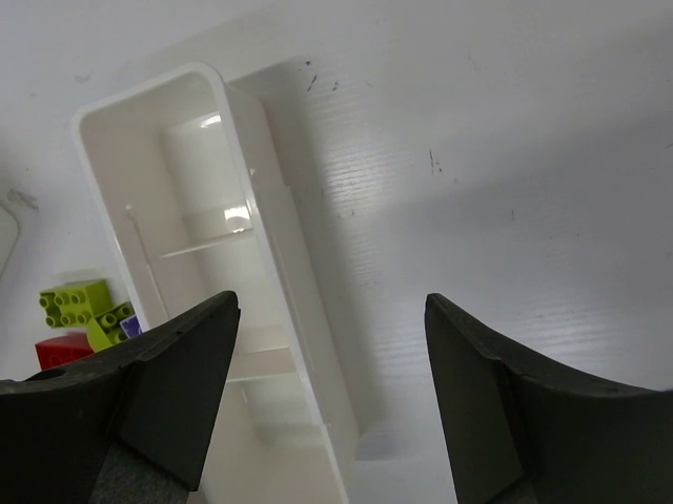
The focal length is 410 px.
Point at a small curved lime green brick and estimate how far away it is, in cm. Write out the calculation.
Pixel: (70, 305)
Opposite edges: (46, 312), (109, 296)
Size in the image = sqrt((109 - 46)^2 + (312 - 296)^2) = 65 px
Physical size ≈ 5.2 cm
Depth = focal length * physical size / size in the image = 410 * 5.2 / 65 = 32.8 cm
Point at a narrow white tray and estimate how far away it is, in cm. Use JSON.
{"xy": [176, 149], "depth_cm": 27.5}
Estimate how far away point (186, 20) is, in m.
0.26
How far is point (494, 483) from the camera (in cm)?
8.0
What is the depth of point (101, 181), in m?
0.23
